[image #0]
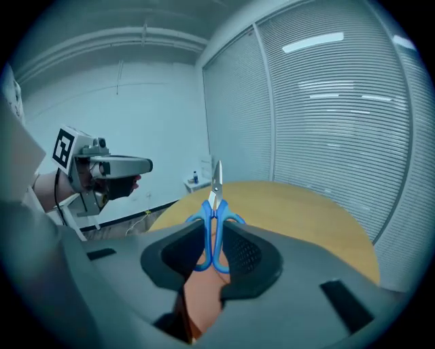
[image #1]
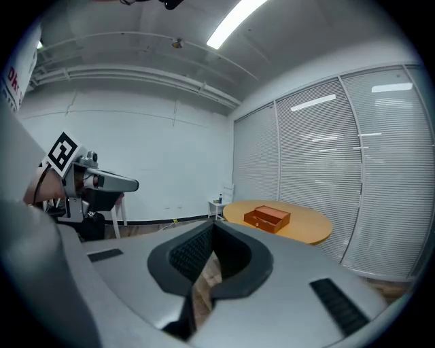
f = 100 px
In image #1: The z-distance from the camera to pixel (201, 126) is 2.31 metres.
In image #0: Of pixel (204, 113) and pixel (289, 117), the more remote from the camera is pixel (204, 113).
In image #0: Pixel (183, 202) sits 0.60 metres from the camera.
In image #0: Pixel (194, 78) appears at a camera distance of 1.54 metres.
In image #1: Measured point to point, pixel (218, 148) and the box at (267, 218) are 2.10 metres apart.
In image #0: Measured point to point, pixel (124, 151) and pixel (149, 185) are 0.71 metres apart.
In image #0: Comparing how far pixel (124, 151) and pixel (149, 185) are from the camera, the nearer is pixel (124, 151).
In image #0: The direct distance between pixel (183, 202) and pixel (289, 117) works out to 1.00 metres.
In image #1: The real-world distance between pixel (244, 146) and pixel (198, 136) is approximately 1.07 metres.
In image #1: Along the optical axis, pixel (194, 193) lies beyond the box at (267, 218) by 1.57 metres.
